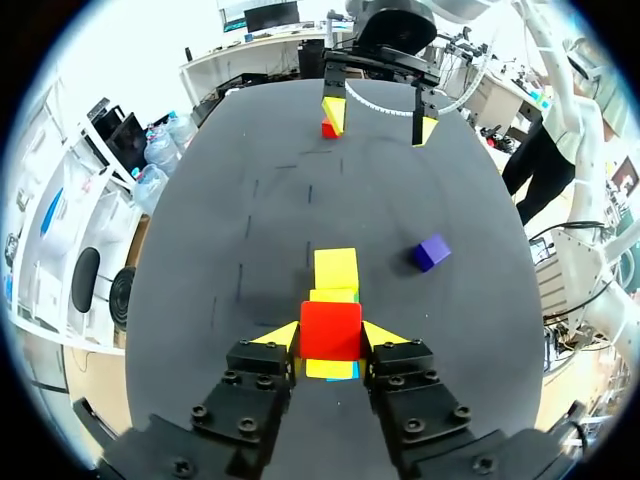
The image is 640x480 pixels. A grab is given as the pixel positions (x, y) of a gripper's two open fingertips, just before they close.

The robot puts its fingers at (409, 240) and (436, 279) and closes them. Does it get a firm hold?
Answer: Yes

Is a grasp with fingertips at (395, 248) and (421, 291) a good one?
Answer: No

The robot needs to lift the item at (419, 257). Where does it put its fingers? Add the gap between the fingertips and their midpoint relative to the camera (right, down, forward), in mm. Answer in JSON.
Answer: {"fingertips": [[415, 231], [440, 282]], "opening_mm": 73, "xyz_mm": [122, 15, 242]}

